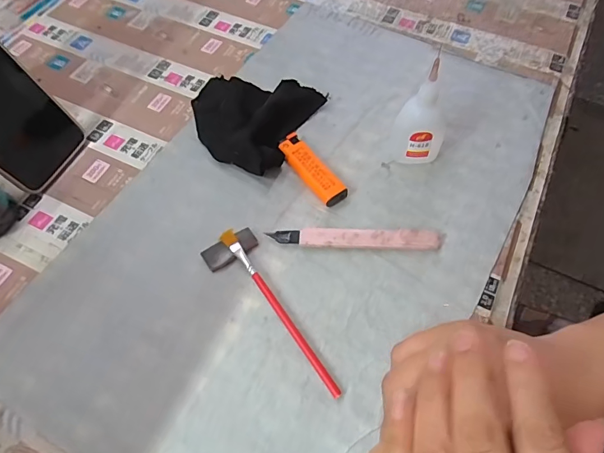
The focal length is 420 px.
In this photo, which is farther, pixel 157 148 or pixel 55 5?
pixel 55 5

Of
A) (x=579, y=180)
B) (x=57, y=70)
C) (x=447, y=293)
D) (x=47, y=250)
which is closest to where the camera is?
(x=447, y=293)

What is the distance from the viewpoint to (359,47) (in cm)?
46.2

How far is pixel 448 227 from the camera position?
34.4 centimetres

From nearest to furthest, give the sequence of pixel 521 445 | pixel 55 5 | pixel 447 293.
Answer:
pixel 521 445
pixel 447 293
pixel 55 5

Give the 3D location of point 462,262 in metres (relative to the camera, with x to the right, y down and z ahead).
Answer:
(0.128, 0.029, 0.328)

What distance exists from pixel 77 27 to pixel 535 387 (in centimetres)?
56.7

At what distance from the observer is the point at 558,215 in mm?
1133

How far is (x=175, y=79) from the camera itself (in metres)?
0.45

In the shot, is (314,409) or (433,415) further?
(314,409)

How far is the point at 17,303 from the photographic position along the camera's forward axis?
1.093 feet

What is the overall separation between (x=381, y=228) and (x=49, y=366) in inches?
10.51

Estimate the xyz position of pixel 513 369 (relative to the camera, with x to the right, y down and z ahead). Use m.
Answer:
(0.085, 0.058, 0.165)

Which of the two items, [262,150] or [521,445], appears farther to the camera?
[262,150]

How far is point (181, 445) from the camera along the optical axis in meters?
0.28

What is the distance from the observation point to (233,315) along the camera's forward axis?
12.48 inches

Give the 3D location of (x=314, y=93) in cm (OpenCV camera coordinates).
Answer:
(1.3, -13.0, 40.8)

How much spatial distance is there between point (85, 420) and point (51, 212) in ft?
0.59

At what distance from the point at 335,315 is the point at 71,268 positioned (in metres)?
0.21

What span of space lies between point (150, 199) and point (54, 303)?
10.8 cm

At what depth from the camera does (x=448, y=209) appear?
0.35 m

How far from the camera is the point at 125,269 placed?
1.115 ft

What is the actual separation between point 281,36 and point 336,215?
24.2cm
